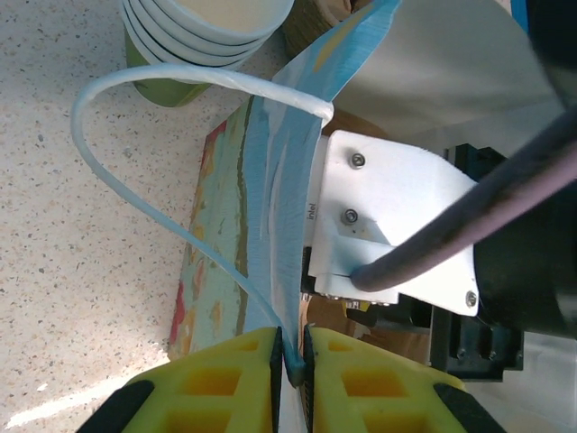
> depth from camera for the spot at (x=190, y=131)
13 inches.
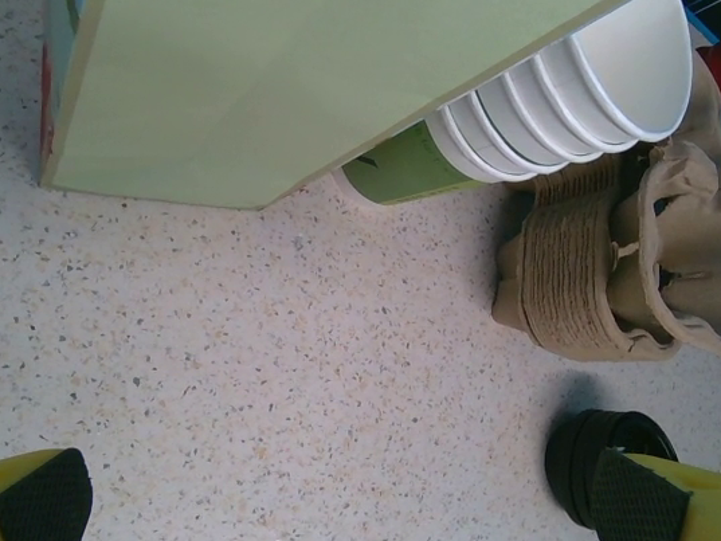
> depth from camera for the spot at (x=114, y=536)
9 inches.
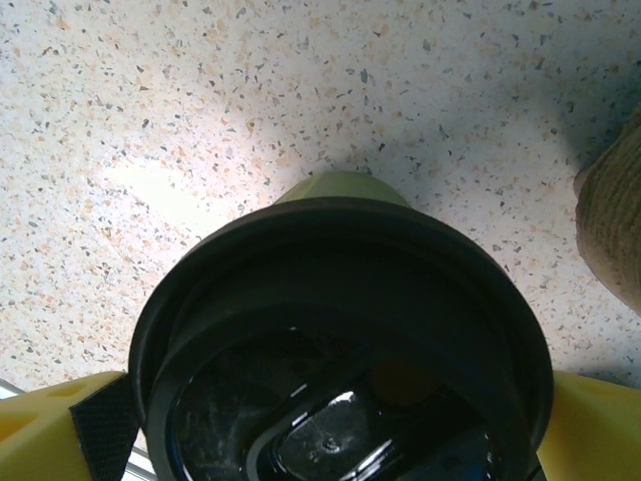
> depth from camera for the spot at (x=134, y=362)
3 inches.
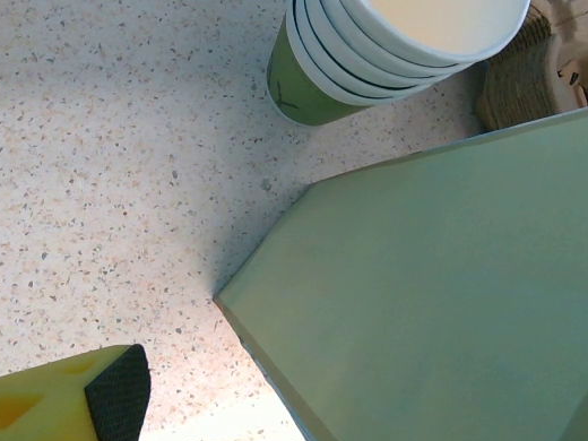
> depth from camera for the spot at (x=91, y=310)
11 inches.
